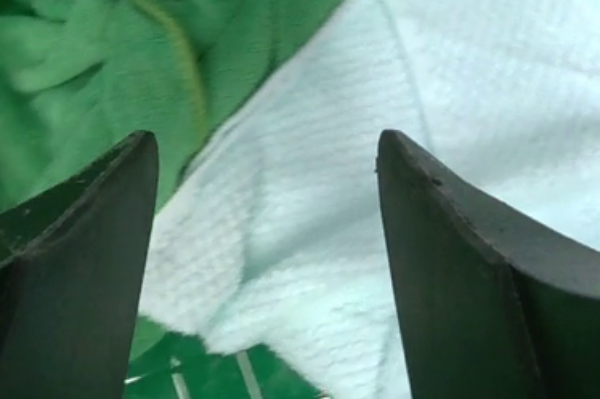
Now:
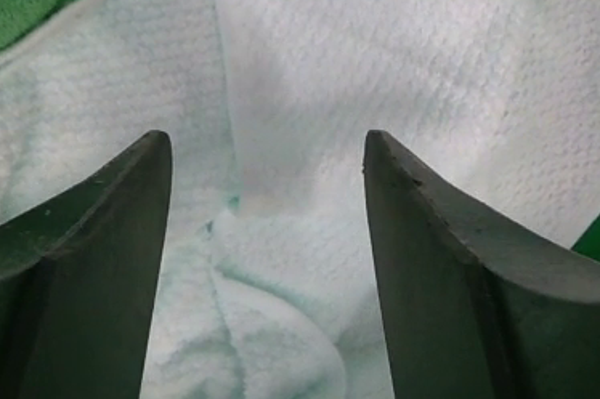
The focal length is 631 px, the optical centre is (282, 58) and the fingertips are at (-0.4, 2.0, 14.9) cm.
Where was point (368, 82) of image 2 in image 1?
[566, 106]
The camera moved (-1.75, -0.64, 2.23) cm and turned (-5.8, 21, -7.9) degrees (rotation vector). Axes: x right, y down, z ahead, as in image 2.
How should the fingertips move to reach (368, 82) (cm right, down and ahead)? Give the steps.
In image 1: (566, 106)
Lens distortion: small
Corrected for the turn = (566, 106) rotated by (5.8, -21, 7.9) degrees = (313, 60)
Shift in x = 313 − 368 = -55 px
Pixels from centre = 313 − 282 = 31 px
Depth = (focal length × move right − pixels from centre × move ahead) / shift = (631 × (-1.75) − 31 × 2.23) / (-55) = (-1104.25 − 69.13) / (-55) = -1173.38 / (-55) = 21.3 cm
Right of the camera = (x − centre x) × depth / focal length = (368 − 282) × 21.3 / 631 = 2.9 cm
Down from the camera = (y − centre y) × depth / focal length = (82 − 58) × 21.3 / 631 = 0.8 cm
From the fingertips = (right, down, depth) − fingertips = (2.9, 0.8, 21.3) − (-0.4, 2.0, 14.9) = (3.3, -1.2, 6.4) cm
Between the fingers? no
